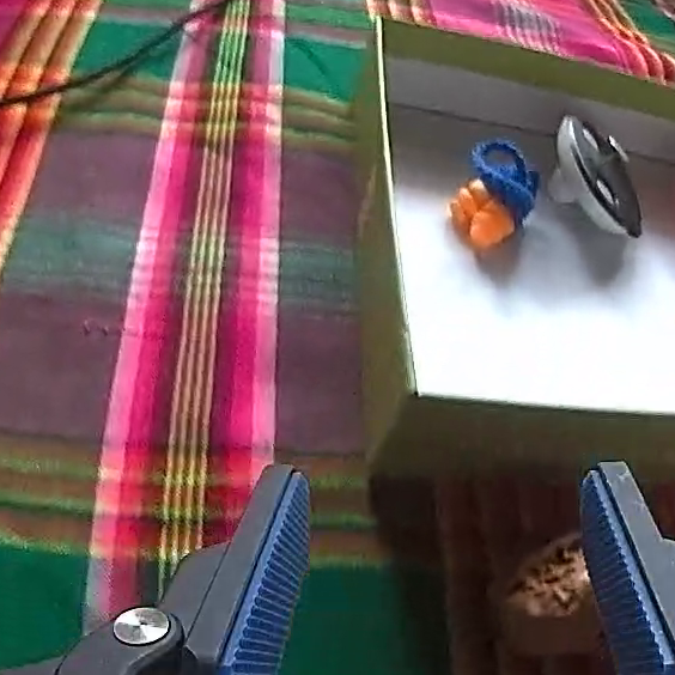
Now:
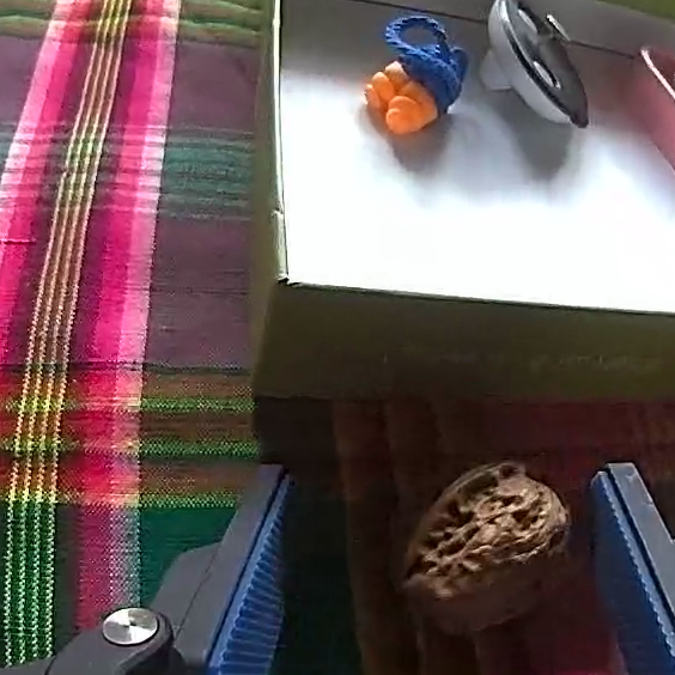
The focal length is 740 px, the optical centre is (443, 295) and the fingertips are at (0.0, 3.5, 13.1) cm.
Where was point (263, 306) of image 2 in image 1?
[375, 398]
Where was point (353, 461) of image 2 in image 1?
[452, 535]
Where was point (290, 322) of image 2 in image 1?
[398, 411]
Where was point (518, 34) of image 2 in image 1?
[583, 153]
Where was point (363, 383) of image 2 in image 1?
[458, 466]
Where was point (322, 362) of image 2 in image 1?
[425, 446]
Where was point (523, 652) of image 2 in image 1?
out of view
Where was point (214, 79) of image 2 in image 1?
[316, 188]
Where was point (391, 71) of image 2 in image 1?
[474, 188]
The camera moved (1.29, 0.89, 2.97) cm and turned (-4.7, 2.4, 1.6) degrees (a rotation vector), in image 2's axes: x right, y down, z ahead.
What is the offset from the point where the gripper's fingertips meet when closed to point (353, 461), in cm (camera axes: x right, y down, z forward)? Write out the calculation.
In image 1: (452, 535)
Lens distortion: small
With the camera's turn undone = (452, 535) rotated by (4.7, -2.4, -1.6) degrees = (427, 470)
Disparity in x = 427 - 353 = 74 px
Pixels from centre = 427 - 443 = -16 px
Depth = (focal length * move right - pixels from centre * move ahead) / disparity = (740 * 1.29 - (-16) * 2.97) / 74 = (954.6 - (-47.52)) / 74 = 1002.12 / 74 = 13.5 cm
Right of the camera = (x - centre x) * depth / focal length = (353 - 443) * 13.5 / 740 = -1.6 cm
Down from the camera = (y - centre y) * depth / focal length = (461 - 295) * 13.5 / 740 = 3.0 cm
Offset = (right, down, depth) - fingertips = (-1.6, 3.0, 13.5) - (0.0, 3.5, 13.1) = (-1.6, -0.5, 0.4) cm
Would the fingertips close on that exact spot? maybe
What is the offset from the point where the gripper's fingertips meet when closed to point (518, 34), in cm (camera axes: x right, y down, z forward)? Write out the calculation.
In image 1: (583, 153)
Lens distortion: too large to triangulate
Depth by eye ~ 19.9 cm
Right of the camera ~ 2.1 cm
Down from the camera ~ -7.4 cm
Offset = (right, down, depth) - fingertips = (2.1, -7.4, 19.9) - (0.0, 3.5, 13.1) = (2.1, -10.9, 6.8) cm
Would the fingertips close on that exact spot? no
